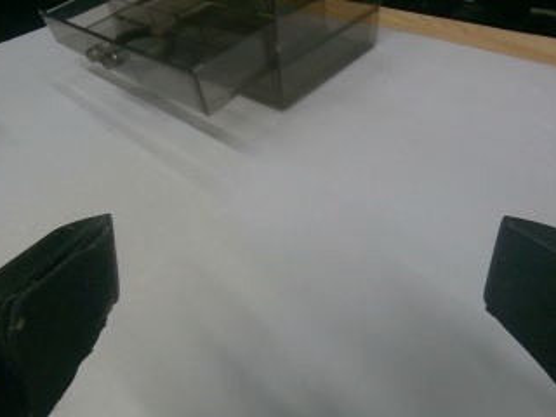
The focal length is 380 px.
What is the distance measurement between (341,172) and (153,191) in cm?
12.2

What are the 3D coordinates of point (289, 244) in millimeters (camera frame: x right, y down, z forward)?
(6, 19, 205)

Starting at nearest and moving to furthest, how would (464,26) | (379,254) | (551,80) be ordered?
(379,254) → (551,80) → (464,26)

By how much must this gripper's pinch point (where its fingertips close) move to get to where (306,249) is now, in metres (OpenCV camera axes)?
(0.011, 0.015, 0.089)

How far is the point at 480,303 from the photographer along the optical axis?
17.3cm

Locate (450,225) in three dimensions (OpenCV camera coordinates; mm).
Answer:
(92, 9, 205)

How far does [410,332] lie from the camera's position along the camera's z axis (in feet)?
0.547

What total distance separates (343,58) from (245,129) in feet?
0.369

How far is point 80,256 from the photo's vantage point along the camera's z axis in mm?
70

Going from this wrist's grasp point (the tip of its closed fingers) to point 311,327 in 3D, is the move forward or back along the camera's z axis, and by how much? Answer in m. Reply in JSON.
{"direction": "forward", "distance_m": 0.059}

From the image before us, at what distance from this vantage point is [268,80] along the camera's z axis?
0.277 m

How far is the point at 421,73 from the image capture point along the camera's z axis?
31.5 cm

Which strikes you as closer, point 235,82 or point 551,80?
point 235,82

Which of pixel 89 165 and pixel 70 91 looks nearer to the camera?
pixel 89 165

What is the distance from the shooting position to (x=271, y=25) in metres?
0.245

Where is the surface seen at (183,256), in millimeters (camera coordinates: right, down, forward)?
(-52, 26, 205)

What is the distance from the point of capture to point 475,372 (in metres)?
0.153

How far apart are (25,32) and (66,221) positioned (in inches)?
17.11

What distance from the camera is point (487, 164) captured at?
0.770 feet

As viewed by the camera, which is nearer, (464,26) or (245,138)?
(245,138)

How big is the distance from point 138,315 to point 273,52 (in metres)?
0.187

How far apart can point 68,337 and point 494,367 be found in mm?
157

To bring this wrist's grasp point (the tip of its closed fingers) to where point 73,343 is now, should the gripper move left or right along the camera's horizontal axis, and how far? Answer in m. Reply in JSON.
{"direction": "left", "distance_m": 0.042}

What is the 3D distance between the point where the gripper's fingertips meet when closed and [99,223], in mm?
53

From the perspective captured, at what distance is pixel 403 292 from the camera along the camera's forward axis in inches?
7.08

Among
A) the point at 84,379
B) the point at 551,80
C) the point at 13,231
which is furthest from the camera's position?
the point at 551,80

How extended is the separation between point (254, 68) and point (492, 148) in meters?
0.163
